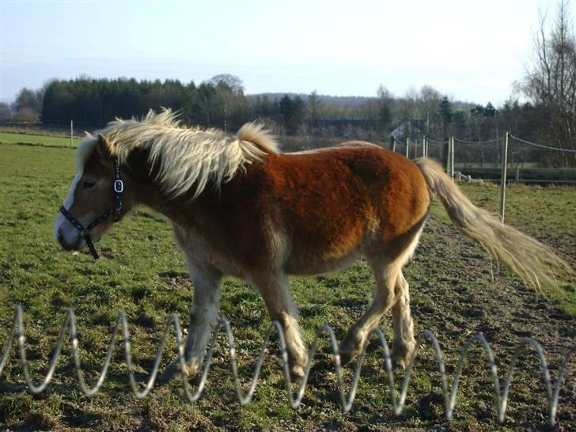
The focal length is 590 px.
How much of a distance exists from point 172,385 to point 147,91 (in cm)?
5376

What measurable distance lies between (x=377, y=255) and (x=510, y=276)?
4.06 meters

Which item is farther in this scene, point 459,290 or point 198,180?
point 459,290

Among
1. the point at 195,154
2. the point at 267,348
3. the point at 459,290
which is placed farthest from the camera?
the point at 459,290

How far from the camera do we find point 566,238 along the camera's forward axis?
1112cm

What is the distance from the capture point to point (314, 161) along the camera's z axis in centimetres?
463

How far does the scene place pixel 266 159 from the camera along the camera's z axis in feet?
14.8

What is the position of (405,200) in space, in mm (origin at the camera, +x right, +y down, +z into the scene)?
(943, -124, 4758)

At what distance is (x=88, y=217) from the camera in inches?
171

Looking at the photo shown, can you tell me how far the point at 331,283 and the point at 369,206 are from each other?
3.01 m

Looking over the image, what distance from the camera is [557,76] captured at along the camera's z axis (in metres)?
33.2

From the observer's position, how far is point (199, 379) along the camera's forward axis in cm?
458

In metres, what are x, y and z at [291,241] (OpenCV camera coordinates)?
(0.03, 0.19, 4.38)

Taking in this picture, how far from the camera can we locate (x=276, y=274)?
4.30 meters

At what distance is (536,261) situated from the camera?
4938mm

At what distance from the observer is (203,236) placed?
14.1ft

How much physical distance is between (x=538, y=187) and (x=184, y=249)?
19.8 m

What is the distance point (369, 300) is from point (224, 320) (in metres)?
3.83

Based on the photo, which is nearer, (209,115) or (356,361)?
(356,361)

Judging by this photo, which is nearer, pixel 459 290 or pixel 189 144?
pixel 189 144

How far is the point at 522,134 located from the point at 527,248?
30980mm

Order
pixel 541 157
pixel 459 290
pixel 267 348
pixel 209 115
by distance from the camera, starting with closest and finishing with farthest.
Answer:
pixel 267 348, pixel 459 290, pixel 541 157, pixel 209 115

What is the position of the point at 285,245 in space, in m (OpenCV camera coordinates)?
(-0.02, 0.22, 4.32)
